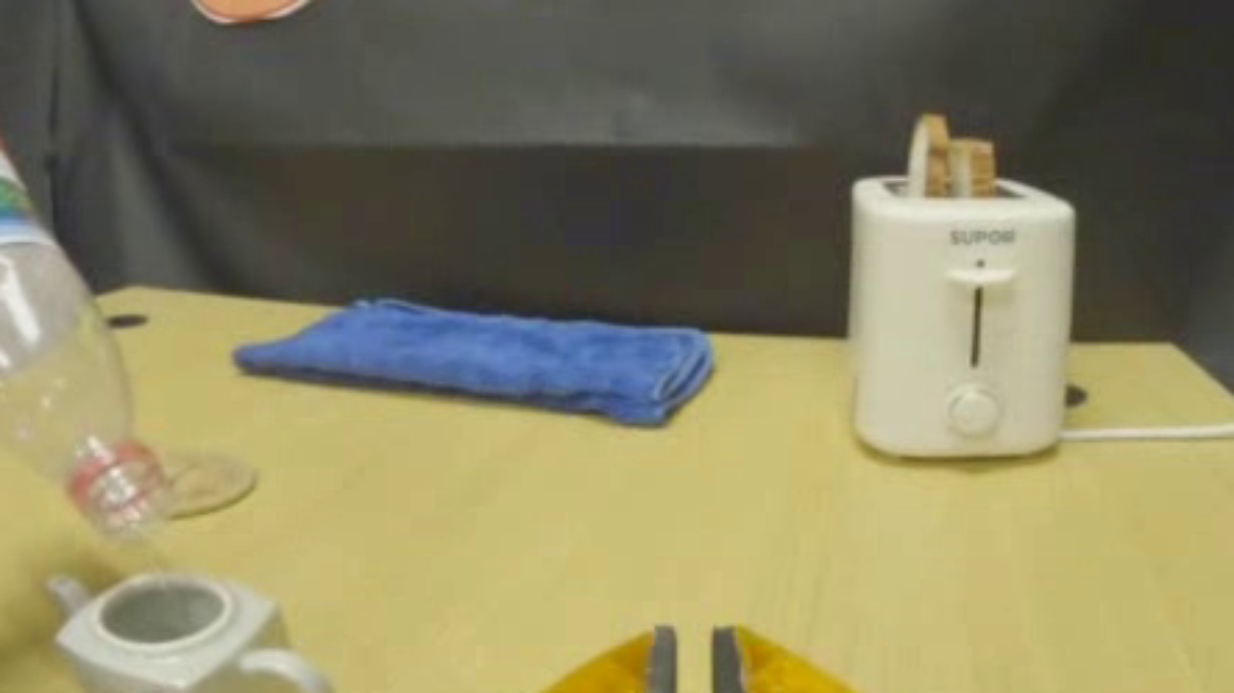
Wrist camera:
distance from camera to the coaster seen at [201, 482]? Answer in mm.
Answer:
Looks like 413 millimeters.
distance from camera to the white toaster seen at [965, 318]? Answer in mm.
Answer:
Looks like 452 millimeters.
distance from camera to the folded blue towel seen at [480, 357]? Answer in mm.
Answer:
Looks like 610 millimeters.
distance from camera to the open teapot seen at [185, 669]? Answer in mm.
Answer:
Looks like 184 millimeters.
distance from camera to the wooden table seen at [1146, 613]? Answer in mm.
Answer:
Looks like 290 millimeters.
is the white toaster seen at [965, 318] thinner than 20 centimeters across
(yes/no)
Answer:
yes
